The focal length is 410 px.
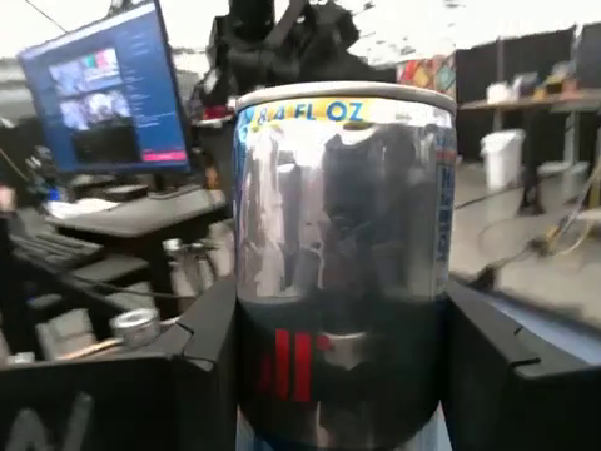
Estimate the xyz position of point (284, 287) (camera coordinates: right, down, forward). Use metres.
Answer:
(-0.003, 0.013, 0.082)

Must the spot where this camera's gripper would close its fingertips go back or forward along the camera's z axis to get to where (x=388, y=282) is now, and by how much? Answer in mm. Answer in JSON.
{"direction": "back", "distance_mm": 29}

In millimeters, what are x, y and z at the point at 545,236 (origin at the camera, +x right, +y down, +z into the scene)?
(1762, 77, 2897)

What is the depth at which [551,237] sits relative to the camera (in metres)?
2.840

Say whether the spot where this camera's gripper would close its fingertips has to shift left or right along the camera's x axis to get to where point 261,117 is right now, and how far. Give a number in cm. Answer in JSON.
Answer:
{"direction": "left", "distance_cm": 1.9}

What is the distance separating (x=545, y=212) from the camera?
3393 millimetres

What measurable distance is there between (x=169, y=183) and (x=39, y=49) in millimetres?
547

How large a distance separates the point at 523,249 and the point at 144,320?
285.1 cm

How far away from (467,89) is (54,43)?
4.039 metres

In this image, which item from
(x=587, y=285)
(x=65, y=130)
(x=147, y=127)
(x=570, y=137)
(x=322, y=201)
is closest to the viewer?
(x=322, y=201)

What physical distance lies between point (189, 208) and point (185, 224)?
8.0 centimetres

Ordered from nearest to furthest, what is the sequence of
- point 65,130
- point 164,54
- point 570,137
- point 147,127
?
point 164,54, point 147,127, point 65,130, point 570,137

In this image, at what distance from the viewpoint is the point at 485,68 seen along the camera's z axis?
4046 mm

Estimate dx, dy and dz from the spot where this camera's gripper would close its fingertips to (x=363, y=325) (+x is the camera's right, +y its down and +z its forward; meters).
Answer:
(0.002, 0.001, -0.029)

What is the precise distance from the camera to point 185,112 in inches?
39.47

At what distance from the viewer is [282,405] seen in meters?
0.084

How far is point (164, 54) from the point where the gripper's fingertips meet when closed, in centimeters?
100.3

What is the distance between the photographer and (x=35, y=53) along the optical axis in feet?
3.935

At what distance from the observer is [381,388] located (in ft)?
0.269

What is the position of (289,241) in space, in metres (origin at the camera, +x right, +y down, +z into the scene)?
(-0.002, 0.003, 0.081)

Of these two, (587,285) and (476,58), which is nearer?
(587,285)

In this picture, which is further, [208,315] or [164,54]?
[164,54]

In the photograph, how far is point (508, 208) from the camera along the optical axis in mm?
3644

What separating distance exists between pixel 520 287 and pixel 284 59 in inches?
93.40

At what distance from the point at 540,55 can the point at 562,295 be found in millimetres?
2553

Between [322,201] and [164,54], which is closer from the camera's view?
[322,201]

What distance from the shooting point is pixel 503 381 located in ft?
0.247
